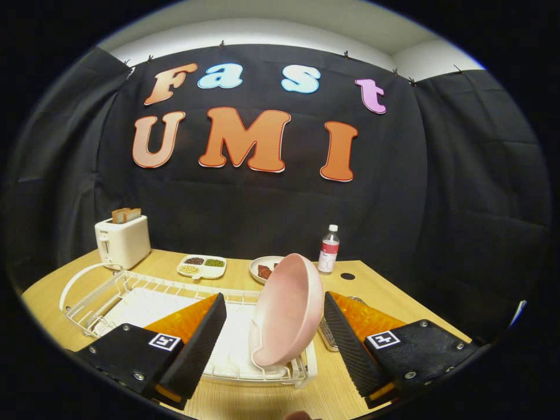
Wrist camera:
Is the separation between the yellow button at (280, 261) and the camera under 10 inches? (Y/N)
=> I can't find the yellow button in this picture.
Where along the depth axis is the white tray at (202, 266), counting from the camera?
=> 21.7 inches
Point to any dish, then give the depth in inches.
=> (262, 267), 24.4 inches
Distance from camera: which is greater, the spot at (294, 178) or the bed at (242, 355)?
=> I can't spot any bed.
Quick one: depth of the spot at (356, 167)?
=> 29.8 inches
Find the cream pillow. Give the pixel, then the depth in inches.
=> I can't answer that: there isn't a cream pillow in the photo.
How far back from the lens is the white toaster?
=> 15.8 inches
